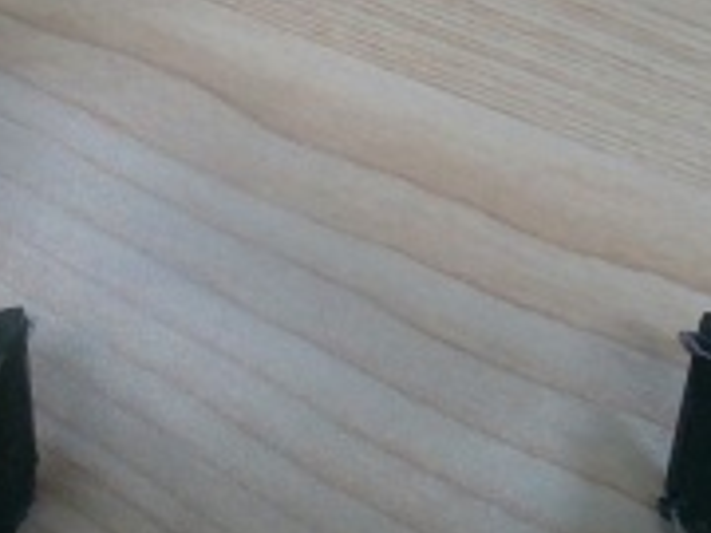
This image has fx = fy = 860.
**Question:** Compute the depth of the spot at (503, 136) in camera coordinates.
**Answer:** I'd say 13.2 cm.

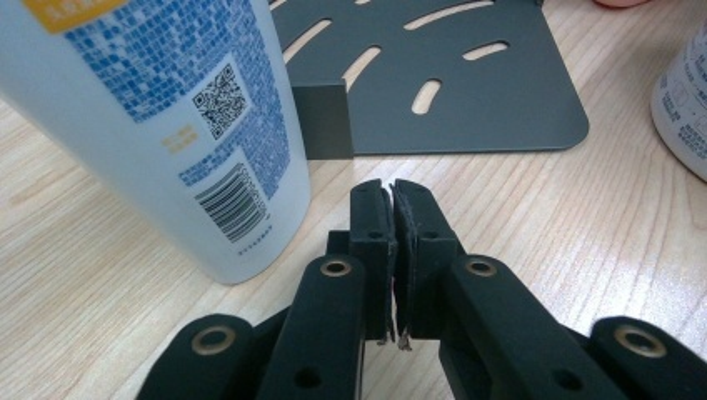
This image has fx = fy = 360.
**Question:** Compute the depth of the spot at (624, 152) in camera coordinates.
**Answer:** I'd say 14.6 cm.

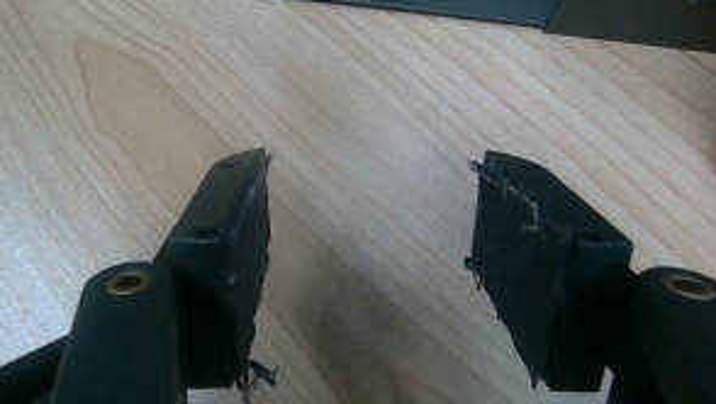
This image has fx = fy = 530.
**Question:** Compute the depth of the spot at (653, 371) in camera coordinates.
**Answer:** I'd say 6.3 cm.

